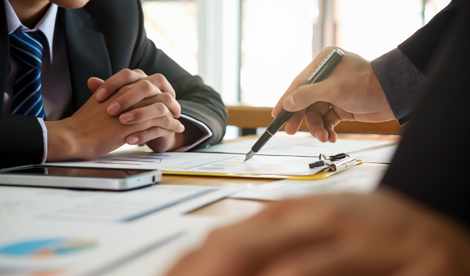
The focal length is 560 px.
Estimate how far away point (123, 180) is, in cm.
52.1
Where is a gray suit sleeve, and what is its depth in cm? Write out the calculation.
Location: (398, 82)
Endpoints: (391, 51), (407, 121)
Size in pixels = √((407 - 391)² + (121 - 51)²) = 72 px
Physical size ≈ 9.6 cm
Distance = focal length × physical size / size in pixels = 560 × 9.6 / 72 = 74.7 cm
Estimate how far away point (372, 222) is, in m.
0.325
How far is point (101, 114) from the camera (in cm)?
73.1
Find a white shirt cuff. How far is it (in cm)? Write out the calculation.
Location: (45, 139)
Endpoints: (42, 118), (45, 161)
Size in pixels = √((45 - 42)² + (161 - 118)²) = 43 px
Physical size ≈ 5.2 cm
Distance = focal length × physical size / size in pixels = 560 × 5.2 / 43 = 67.7 cm
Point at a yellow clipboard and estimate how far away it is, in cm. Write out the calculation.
Location: (309, 177)
Endpoints: (161, 172), (362, 162)
Size in pixels = √((362 - 161)² + (172 - 162)²) = 201 px
Physical size ≈ 21.2 cm
Distance = focal length × physical size / size in pixels = 560 × 21.2 / 201 = 59.1 cm
